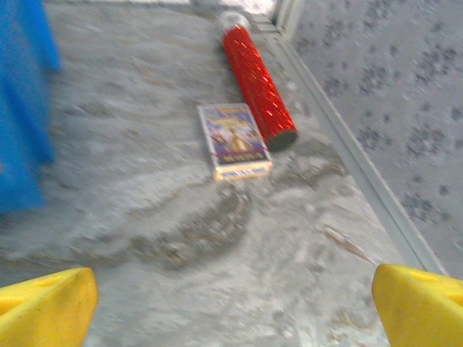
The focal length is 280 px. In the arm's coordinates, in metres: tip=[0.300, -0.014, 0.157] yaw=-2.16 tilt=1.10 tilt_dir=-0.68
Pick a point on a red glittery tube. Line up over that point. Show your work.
Red glittery tube: at (261, 94)
Where the gripper would land: (202, 338)
Offset right in the image ≈ 0.052 m
Offset up in the image ≈ 0.236 m
Image right, in the arm's axes = (cos(yaw), sin(yaw)) = (cos(-2.16), sin(-2.16)) = (-0.556, -0.831)
Image up, in the arm's axes = (-sin(yaw), cos(yaw)) = (0.831, -0.556)
Move = offset right * image right + offset up * image up = 0.052 * (-0.556, -0.831) + 0.236 * (0.831, -0.556) = (0.167, -0.174) m
New position = tip + move = (0.300, -0.014) + (0.167, -0.174) = (0.467, -0.188) m
Length of the move = sqrt(0.167^2 + (-0.174)^2) = 0.241 m
Lined up before the move (within 0.02 m)? 0.241 >= 0.02, so no
